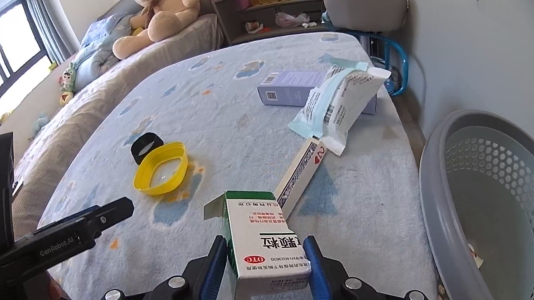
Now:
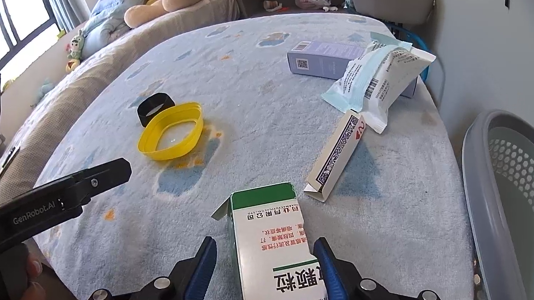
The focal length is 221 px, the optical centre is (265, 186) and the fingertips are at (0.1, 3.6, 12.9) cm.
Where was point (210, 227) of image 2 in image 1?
[196, 250]
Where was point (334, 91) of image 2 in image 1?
[299, 120]
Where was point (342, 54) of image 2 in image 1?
[305, 83]
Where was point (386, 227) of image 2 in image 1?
[342, 240]
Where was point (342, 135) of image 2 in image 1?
[300, 161]
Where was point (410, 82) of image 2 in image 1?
[369, 101]
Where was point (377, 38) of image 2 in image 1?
[336, 62]
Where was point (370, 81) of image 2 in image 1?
[327, 108]
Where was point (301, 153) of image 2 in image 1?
[269, 182]
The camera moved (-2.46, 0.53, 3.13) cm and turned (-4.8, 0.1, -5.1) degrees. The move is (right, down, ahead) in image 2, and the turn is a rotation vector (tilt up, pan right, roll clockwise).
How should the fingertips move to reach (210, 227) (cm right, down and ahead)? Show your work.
Same point in image 1: (196, 250)
Lens distortion: too large to triangulate
Depth ≈ 15.0 cm
Right of the camera ≈ -3.9 cm
Down from the camera ≈ 2.9 cm
Offset = (right, down, depth) - fingertips = (-3.9, 2.9, 15.0) - (0.1, 3.6, 12.9) = (-4.0, -0.7, 2.1) cm
Between the fingers? no
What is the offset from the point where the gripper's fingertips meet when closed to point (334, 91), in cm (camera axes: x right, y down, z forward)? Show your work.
Same point in image 1: (299, 120)
Lens distortion: too large to triangulate
Depth ≈ 20.1 cm
Right of the camera ≈ 7.0 cm
Down from the camera ≈ -9.6 cm
Offset = (right, down, depth) - fingertips = (7.0, -9.6, 20.1) - (0.1, 3.6, 12.9) = (6.9, -13.2, 7.2) cm
Between the fingers? no
